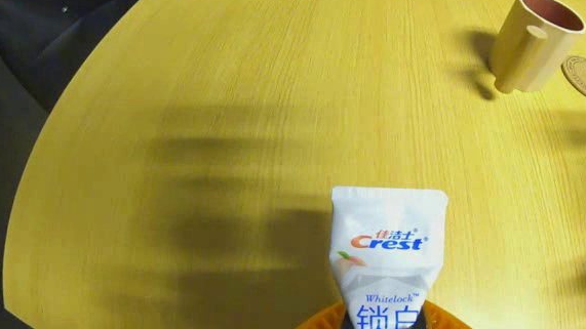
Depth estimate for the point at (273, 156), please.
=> 28 centimeters.
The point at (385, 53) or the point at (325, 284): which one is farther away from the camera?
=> The point at (385, 53).
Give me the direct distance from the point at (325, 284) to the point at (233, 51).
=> 29 centimeters.
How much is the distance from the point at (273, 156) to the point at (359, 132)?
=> 8 centimeters.
